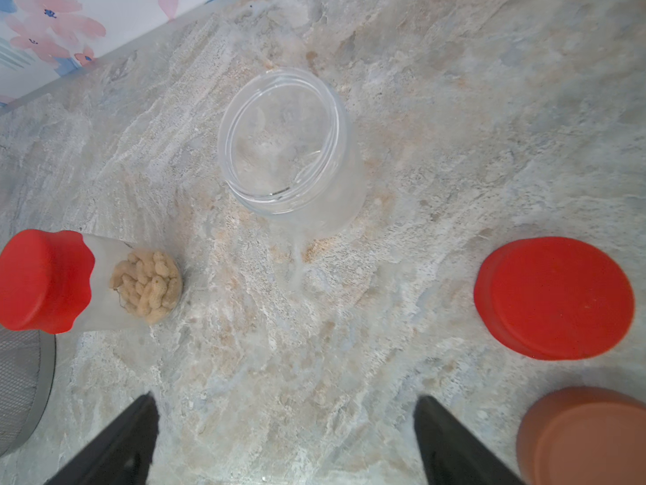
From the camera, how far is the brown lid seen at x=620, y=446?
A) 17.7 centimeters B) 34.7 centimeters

A

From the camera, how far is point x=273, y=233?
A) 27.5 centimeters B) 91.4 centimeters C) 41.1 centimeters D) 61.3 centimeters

A

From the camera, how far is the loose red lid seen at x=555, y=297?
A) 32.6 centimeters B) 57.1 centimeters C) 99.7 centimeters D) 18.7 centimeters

D

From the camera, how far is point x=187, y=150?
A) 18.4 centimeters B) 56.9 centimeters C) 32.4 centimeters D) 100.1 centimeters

C

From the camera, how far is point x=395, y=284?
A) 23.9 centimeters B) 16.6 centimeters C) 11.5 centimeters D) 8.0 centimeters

A

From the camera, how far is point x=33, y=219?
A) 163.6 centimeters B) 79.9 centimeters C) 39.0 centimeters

C

